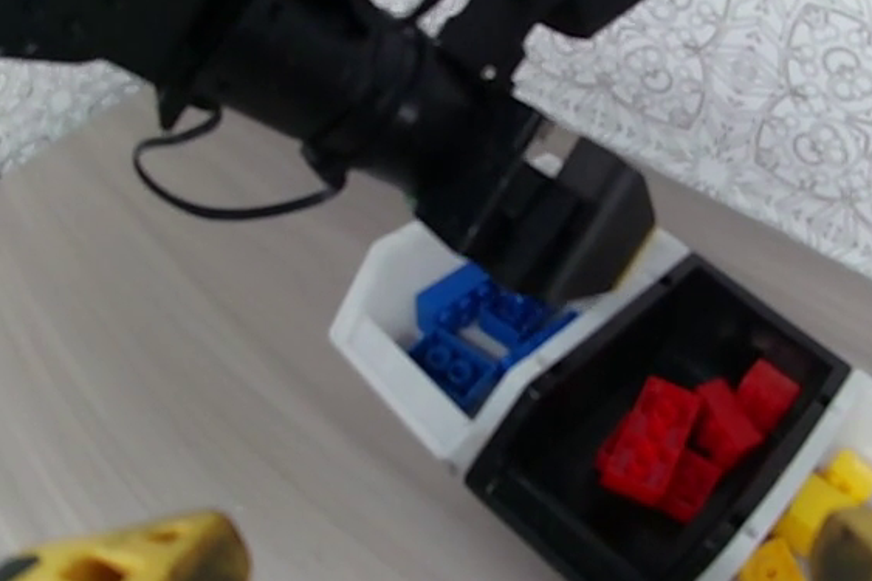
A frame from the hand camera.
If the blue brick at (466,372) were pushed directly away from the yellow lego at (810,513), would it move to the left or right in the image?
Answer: left
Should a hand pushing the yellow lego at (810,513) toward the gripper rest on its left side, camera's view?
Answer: no
